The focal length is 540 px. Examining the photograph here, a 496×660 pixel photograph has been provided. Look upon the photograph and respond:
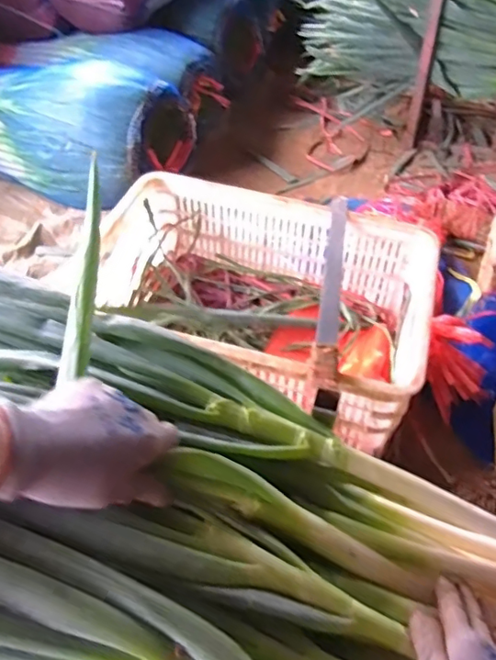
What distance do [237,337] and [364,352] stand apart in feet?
0.71

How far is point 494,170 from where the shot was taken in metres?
1.47

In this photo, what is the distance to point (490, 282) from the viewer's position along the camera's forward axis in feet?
3.19

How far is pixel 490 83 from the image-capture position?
1.40 metres

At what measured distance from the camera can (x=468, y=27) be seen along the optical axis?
129.8 centimetres

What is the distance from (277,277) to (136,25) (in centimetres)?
91.4

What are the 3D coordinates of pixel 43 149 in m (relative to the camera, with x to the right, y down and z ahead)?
(-0.430, -0.382, 1.165)

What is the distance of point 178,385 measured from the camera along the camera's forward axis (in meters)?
0.49

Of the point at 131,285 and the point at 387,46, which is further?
the point at 387,46

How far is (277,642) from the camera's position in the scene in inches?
15.12

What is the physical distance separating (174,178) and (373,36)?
862 millimetres

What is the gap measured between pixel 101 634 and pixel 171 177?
0.74 metres

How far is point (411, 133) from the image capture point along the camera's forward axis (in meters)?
1.54

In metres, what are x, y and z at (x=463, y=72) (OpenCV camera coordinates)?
(0.568, -0.678, 1.382)

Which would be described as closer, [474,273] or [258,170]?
[474,273]

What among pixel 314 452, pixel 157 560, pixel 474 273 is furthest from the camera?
pixel 474 273

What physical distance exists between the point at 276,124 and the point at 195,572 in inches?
56.76

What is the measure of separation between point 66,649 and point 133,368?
217 mm

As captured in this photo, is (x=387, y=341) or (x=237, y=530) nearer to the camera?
(x=237, y=530)

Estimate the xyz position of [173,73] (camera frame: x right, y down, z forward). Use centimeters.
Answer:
(-18.0, -62.3, 132.0)

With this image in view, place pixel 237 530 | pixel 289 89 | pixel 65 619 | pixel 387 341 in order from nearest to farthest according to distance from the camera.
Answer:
pixel 65 619 → pixel 237 530 → pixel 387 341 → pixel 289 89

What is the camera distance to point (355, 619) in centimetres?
40.6

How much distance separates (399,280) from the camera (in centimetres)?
93.2
